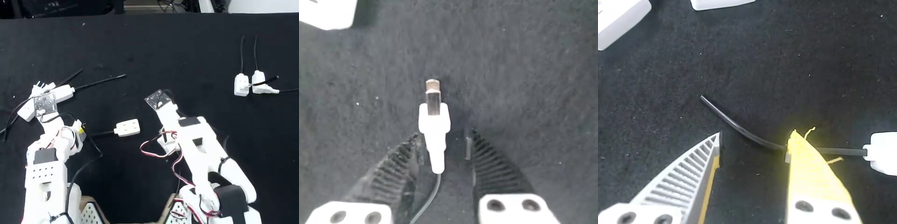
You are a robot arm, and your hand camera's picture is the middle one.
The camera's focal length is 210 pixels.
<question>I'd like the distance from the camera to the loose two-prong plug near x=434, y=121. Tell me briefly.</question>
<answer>Roughly 9.9 centimetres.</answer>
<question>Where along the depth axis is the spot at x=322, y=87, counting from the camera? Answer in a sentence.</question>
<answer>That's 10.9 centimetres.</answer>
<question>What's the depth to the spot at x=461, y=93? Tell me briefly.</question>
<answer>Around 11.1 centimetres.</answer>
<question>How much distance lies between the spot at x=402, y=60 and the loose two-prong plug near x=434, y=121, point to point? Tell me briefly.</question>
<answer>3.4 centimetres or so.</answer>
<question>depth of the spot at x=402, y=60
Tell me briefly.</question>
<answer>10.5 centimetres, roughly.</answer>
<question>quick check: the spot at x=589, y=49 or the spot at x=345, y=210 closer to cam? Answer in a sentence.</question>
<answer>The closer one is the spot at x=345, y=210.</answer>
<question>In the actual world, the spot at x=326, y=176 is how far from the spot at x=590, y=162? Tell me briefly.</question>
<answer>Around 15.8 centimetres.</answer>
